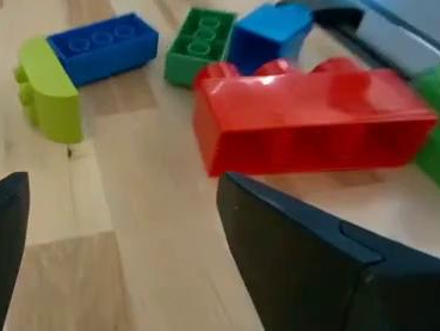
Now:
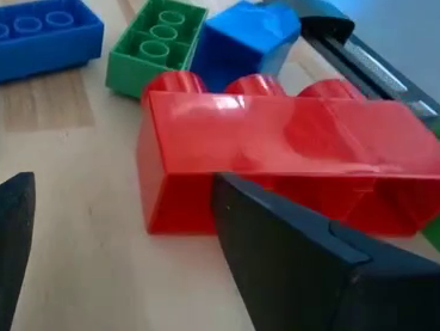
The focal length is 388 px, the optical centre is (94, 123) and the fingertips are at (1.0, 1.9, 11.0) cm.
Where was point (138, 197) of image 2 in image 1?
[198, 151]
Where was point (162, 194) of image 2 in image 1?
[218, 146]
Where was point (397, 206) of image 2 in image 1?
[388, 143]
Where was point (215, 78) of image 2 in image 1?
[247, 64]
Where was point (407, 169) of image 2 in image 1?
[393, 115]
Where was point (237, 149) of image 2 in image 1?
[268, 112]
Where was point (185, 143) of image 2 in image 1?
[232, 111]
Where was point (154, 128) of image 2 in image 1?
[207, 103]
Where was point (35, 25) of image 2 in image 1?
[108, 38]
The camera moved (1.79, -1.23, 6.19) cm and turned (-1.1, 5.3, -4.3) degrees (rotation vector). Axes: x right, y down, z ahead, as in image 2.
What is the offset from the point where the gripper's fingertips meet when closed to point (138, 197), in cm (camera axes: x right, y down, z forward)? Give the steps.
In image 1: (198, 151)
Lens distortion: small
Corrected for the turn = (198, 151) rotated by (1.1, -5.3, 4.3) degrees = (158, 149)
Shift in y = 149 − 197 = -48 px
Pixels from centre = 149 − 123 = 26 px
Depth = (focal length × move down − pixels from centre × move ahead) ÷ shift = (388 × (-1.23) − 26 × 6.19) ÷ (-48) = (-477.24 − 160.94) ÷ (-48) = -638.18 ÷ (-48) = 13.3 cm
Right of the camera = (x − centre x) × depth ÷ focal length = (138 − 94) × 13.3 ÷ 388 = 1.5 cm
Down from the camera = (y − centre y) × depth ÷ focal length = (197 − 123) × 13.3 ÷ 388 = 2.5 cm
From the fingertips = (right, down, depth) − fingertips = (1.5, 2.5, 13.3) − (1.0, 1.9, 11.0) = (0.5, 0.6, 2.3) cm
Is that point where the fingertips would close? no
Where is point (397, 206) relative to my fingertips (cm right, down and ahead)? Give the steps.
In image 1: (388, 143)
Lens distortion: small
Corrected for the turn = (388, 143) rotated by (1.1, -5.3, 4.3) degrees = (333, 154)
Shift in x = 333 − 397 = -64 px
Pixels from centre = 333 − 94 = 239 px
Depth = (focal length × move right − pixels from centre × move ahead) ÷ shift = (388 × 1.79 − 239 × 6.19) ÷ (-64) = (694.52 − 1479.41) ÷ (-64) = -784.89 ÷ (-64) = 12.3 cm
Right of the camera ≈ 9.8 cm
Down from the camera ≈ 2.7 cm
From the fingertips = (right, down, depth) − fingertips = (9.8, 2.7, 12.3) − (1.0, 1.9, 11.0) = (8.8, 0.8, 1.3) cm
Is that point where the fingertips would close? no
